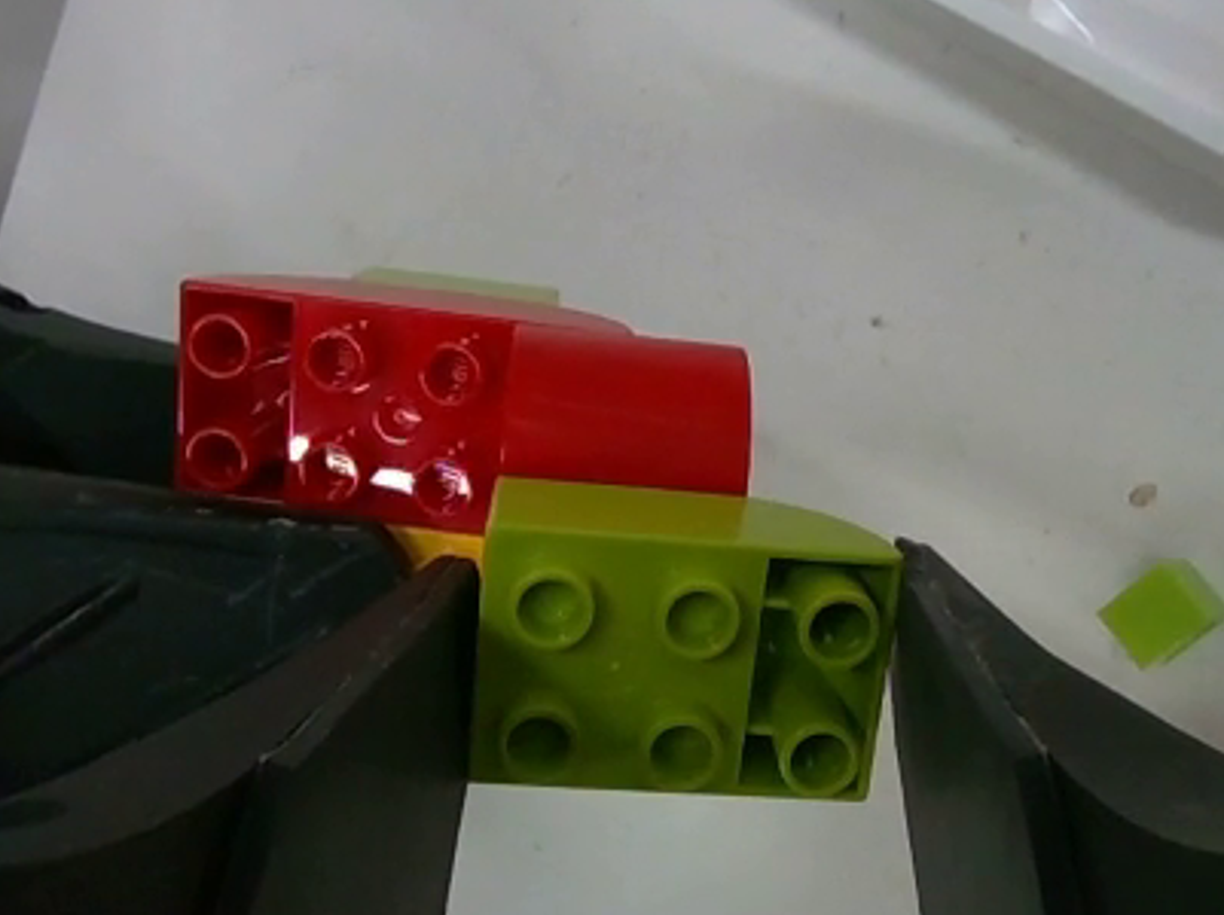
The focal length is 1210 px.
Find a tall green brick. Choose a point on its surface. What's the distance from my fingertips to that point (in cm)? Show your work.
Where the fingertips would meet: pixel (687, 576), depth ≈ 14.9 cm
Tall green brick: pixel (679, 642), depth ≈ 13.1 cm
Forward = object depth − fingertip depth = 13.1 − 14.9 = -1.8 cm
Right of the fingertips ≈ 0.0 cm
Down from the fingertips ≈ 0.5 cm
Distance = √(forward² + right² + down²) = √((-1.8)² + 0.0² + 0.5²) = 1.9 cm
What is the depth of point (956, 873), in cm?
10.7
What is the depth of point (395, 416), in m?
0.164
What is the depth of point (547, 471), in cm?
15.3
